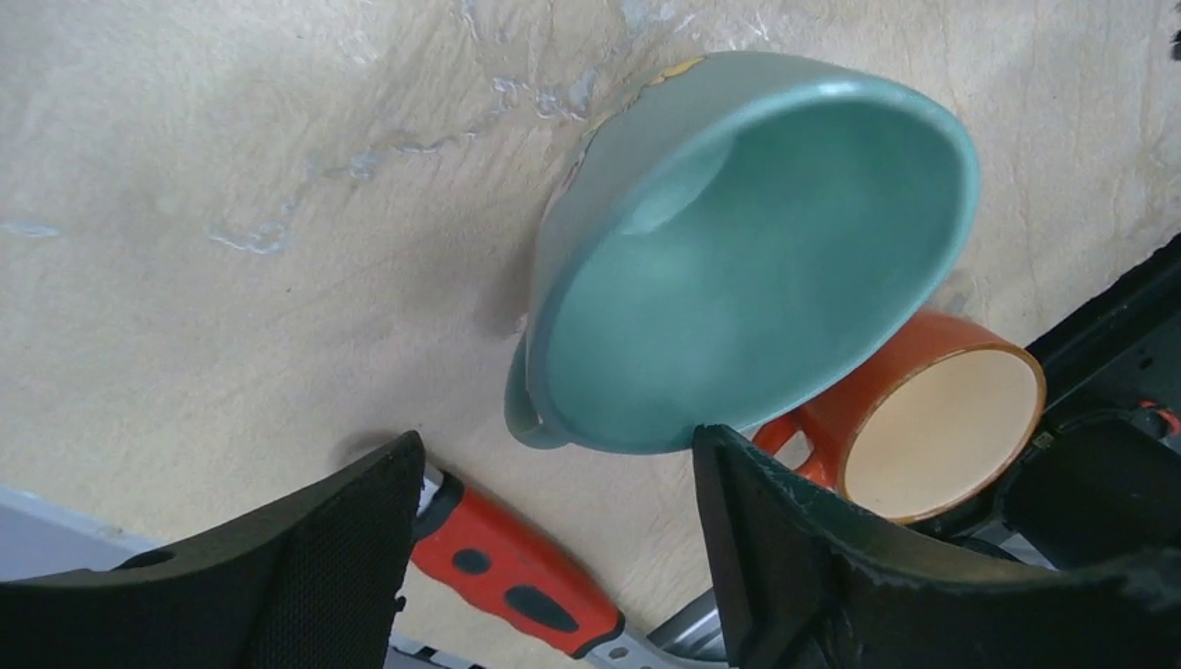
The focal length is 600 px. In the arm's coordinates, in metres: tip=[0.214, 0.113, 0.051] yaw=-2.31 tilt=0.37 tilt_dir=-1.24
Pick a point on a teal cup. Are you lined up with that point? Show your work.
Teal cup: at (761, 209)
Where the gripper would land: (547, 350)
Error right in the image ~ 0.052 m
Error up in the image ~ 0.050 m
Image right, in the arm's axes = (cos(yaw), sin(yaw)) = (cos(-2.31), sin(-2.31)) = (-0.674, -0.739)
Image up, in the arm's axes = (-sin(yaw), cos(yaw)) = (0.739, -0.674)
Move = error right * image right + error up * image up = 0.052 * (-0.674, -0.739) + 0.050 * (0.739, -0.674) = (0.002, -0.072) m
New position = tip + move = (0.214, 0.113) + (0.002, -0.072) = (0.216, 0.041) m
Length of the move = sqrt(0.002**2 + (-0.072)**2) = 0.072 m
Lined up (within 0.02 m)? 0.072 >= 0.02, so no
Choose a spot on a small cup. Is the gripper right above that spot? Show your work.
Small cup: at (921, 424)
Where the gripper would land: (547, 350)
Error right in the image ~ 0.096 m
Error up in the image ~ -0.004 m
Image right, in the arm's axes = (cos(yaw), sin(yaw)) = (cos(-2.31), sin(-2.31)) = (-0.674, -0.739)
Image up, in the arm's axes = (-sin(yaw), cos(yaw)) = (0.739, -0.674)
Move = error right * image right + error up * image up = 0.096 * (-0.674, -0.739) + (-0.004) * (0.739, -0.674) = (-0.068, -0.068) m
New position = tip + move = (0.214, 0.113) + (-0.068, -0.068) = (0.146, 0.045) m
Length of the move = sqrt((-0.068)**2 + (-0.068)**2) = 0.096 m
Lined up (within 0.02 m)? 0.096 >= 0.02, so no
